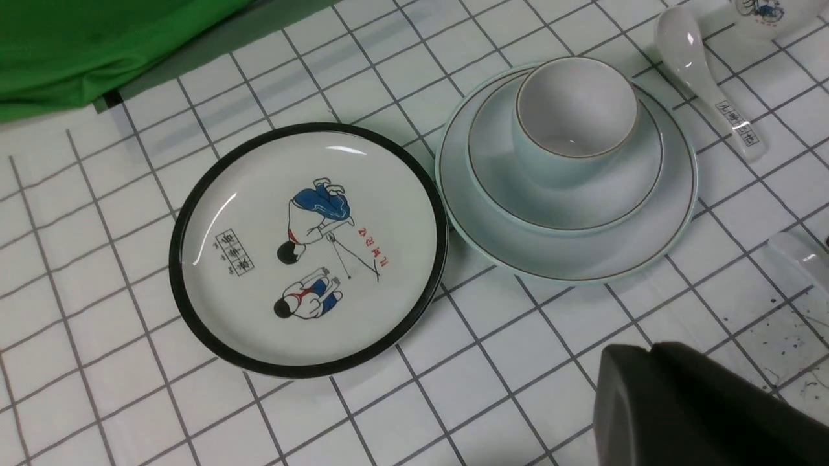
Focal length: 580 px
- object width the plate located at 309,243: 0.188 m
